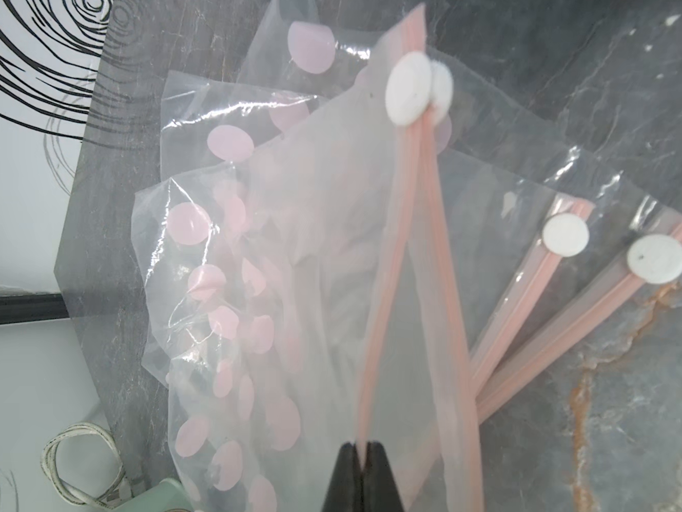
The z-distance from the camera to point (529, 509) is 14.5 centimeters.
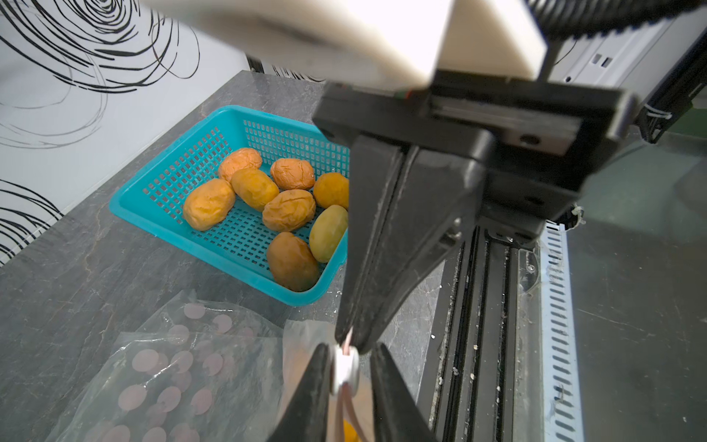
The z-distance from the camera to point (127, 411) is 28.6 centimeters.
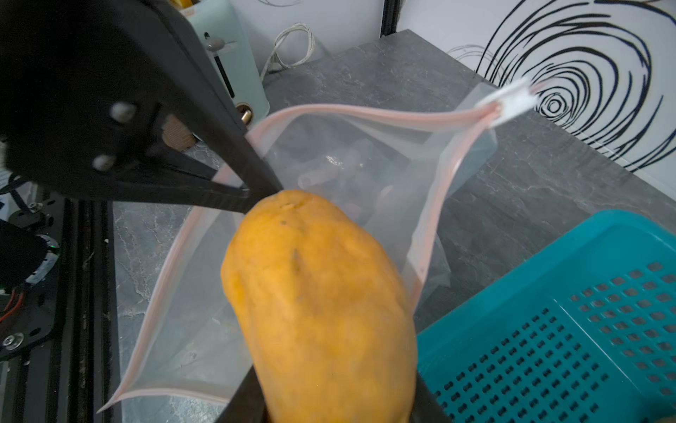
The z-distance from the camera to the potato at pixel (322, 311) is 5.9 centimeters.
